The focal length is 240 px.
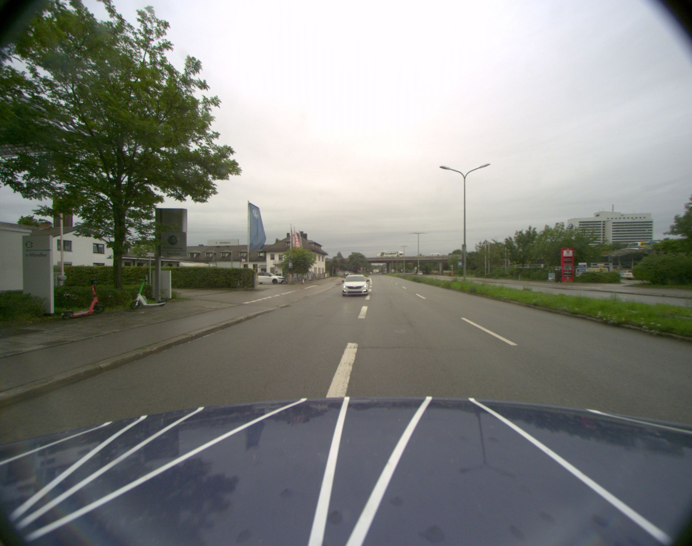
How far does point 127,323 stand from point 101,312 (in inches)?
57.9

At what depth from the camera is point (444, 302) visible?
1223 centimetres

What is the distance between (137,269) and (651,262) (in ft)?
145

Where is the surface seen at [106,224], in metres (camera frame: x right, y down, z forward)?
(-10.75, -2.29, 10.83)

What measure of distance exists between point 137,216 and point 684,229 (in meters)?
35.8

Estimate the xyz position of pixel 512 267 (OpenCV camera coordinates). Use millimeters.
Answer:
(31334, -1603, 46032)

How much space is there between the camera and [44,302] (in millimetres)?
7614

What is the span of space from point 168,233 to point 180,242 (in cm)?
162

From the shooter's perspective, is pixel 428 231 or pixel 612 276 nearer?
pixel 612 276

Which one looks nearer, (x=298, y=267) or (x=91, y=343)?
(x=91, y=343)

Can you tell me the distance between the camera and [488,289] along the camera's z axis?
14.4 metres

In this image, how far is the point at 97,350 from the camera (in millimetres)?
5313

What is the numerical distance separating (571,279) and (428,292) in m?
27.3

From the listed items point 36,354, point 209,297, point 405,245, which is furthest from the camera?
point 405,245

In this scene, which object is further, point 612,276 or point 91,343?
point 612,276

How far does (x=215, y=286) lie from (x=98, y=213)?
30.6 feet

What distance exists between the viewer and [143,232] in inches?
395

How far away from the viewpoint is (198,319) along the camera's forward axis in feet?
28.7

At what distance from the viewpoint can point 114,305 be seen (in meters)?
9.60

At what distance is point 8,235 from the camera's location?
12.3 metres

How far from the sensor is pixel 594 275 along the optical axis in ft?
99.6

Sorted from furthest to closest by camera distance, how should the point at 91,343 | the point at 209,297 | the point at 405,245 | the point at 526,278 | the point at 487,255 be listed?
the point at 405,245 > the point at 487,255 > the point at 526,278 > the point at 209,297 > the point at 91,343

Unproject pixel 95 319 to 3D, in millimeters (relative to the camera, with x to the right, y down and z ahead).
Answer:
(-8444, 1477, 8161)
